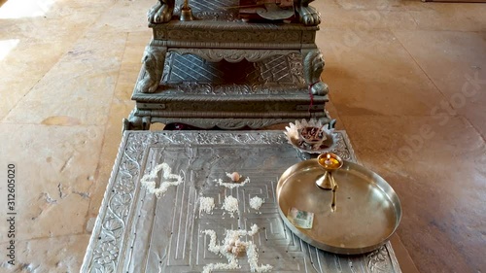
is the brass oil lamp at (328,176) over 0.1 meters wide
Answer in JSON.

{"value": false}

I'm about to grab the silver plate on floor at (351,212). How wide is it in m? Answer in JSON.

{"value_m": 0.29}

Please estimate the real-world length of the carved stone pedestal at (227,93), taking its longest visible dimension. (Unit: m) Answer in JSON.

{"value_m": 0.60}

Which is the far one, the silver plate on floor at (351,212) or the carved stone pedestal at (227,93)? Answer in JSON.

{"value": "carved stone pedestal"}

please estimate depth for the brass oil lamp at (328,176)
(Unit: m) Answer in JSON.

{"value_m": 1.36}

What is the real-world size of the brass oil lamp at (328,176) at its longest in m? Answer in JSON.

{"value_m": 0.14}

